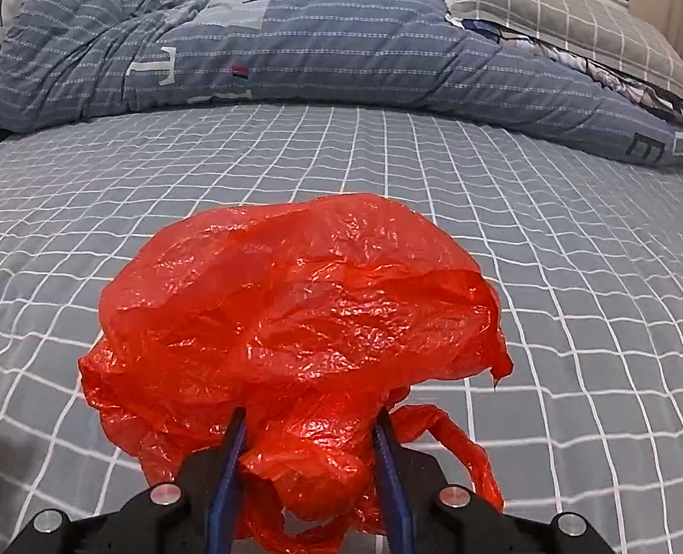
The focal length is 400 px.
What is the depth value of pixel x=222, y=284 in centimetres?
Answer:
9.9 centimetres.
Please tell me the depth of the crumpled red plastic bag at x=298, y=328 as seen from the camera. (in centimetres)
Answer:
9.6 centimetres.
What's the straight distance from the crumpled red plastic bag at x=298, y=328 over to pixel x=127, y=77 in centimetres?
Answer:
89.1 centimetres.
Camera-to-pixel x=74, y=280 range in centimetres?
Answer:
29.1 centimetres.
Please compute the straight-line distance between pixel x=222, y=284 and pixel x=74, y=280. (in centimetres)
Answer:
27.7 centimetres.
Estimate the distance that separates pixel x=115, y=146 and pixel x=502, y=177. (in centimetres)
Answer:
63.2 centimetres.
